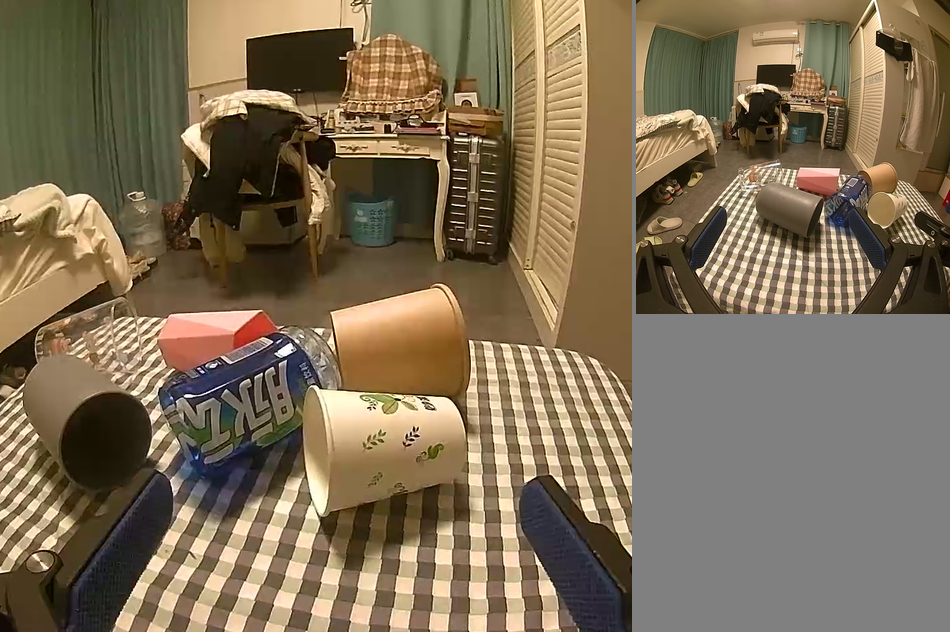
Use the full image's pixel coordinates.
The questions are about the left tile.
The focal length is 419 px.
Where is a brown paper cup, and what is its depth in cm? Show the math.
Position in the image: (402, 343)
Edge pixels: (338, 364), (468, 338)
Apparent size = √((468 − 338)² + (364 − 338)²) = 133 px
Physical size ≈ 8.9 cm
Distance from the camera = focal length × physical size / apparent size = 419 × 8.9 / 133 = 28.0 cm
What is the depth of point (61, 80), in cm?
215.7
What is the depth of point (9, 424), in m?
0.279
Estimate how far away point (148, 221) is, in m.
2.428
